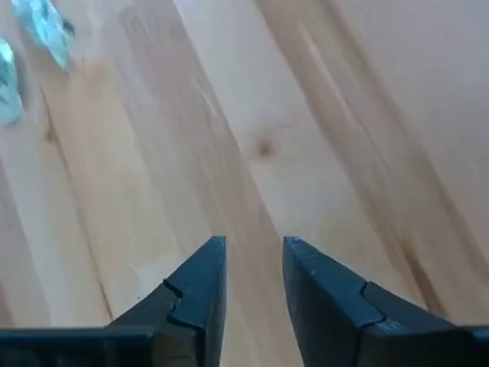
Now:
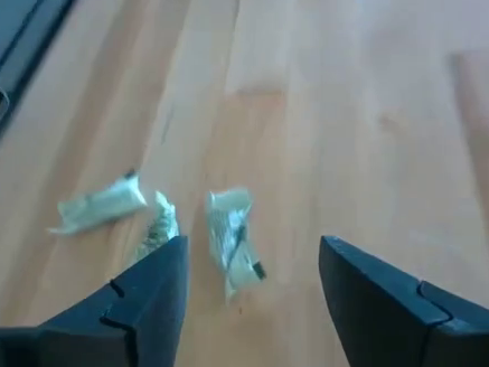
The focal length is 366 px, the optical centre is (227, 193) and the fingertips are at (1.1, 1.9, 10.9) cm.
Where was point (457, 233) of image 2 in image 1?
out of view
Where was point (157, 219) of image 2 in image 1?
out of view
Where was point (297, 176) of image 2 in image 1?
out of view
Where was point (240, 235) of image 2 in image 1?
[45, 12]
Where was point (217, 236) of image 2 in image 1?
[32, 27]
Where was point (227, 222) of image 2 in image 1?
[32, 10]
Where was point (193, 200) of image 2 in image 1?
[11, 25]
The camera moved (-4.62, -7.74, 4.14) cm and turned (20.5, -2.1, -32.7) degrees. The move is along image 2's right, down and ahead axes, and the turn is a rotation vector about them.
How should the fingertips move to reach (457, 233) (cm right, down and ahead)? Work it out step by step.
Same point in image 1: out of view, so can't triangulate
Estimated depth ≈ 15.2 cm
Right of the camera ≈ 9.7 cm
Down from the camera ≈ 1.7 cm
From the fingertips = (right, down, depth) - fingertips = (9.7, 1.7, 15.2) - (1.1, 1.9, 10.9) = (8.6, -0.2, 4.3) cm
Between the fingers? no
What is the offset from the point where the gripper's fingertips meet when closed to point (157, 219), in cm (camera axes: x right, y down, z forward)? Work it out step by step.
Same point in image 1: out of view, so can't triangulate
Estimated depth ≈ 19.2 cm
Right of the camera = (x - centre x) * depth / focal length = (157 - 227) * 19.2 / 366 = -3.7 cm
Down from the camera = (y - centre y) * depth / focal length = (219 - 193) * 19.2 / 366 = 1.4 cm
From the fingertips = (right, down, depth) - fingertips = (-3.7, 1.4, 19.2) - (1.1, 1.9, 10.9) = (-4.8, -0.5, 8.3) cm
Between the fingers? no
